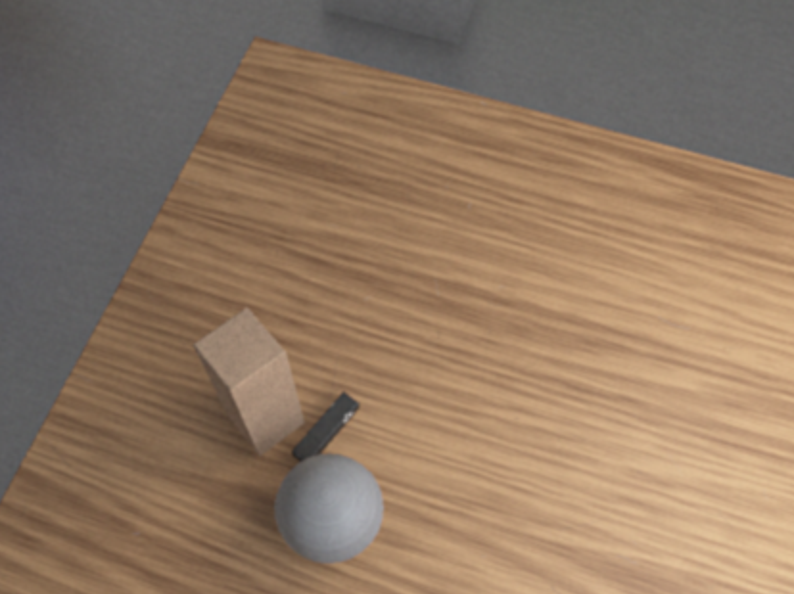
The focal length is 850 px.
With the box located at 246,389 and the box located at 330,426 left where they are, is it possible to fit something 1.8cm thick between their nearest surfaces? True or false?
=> False.
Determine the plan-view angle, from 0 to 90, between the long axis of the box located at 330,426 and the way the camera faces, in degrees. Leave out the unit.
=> 37
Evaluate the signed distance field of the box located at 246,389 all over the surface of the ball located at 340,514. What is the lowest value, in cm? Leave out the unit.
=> 3.3
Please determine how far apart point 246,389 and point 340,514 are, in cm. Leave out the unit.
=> 9.0
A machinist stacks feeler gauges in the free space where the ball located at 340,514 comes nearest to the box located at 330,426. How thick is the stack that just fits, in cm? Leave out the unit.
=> 1.2
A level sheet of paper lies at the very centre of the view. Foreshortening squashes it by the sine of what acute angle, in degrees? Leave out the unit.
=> 61
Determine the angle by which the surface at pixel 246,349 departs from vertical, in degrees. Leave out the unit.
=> 90
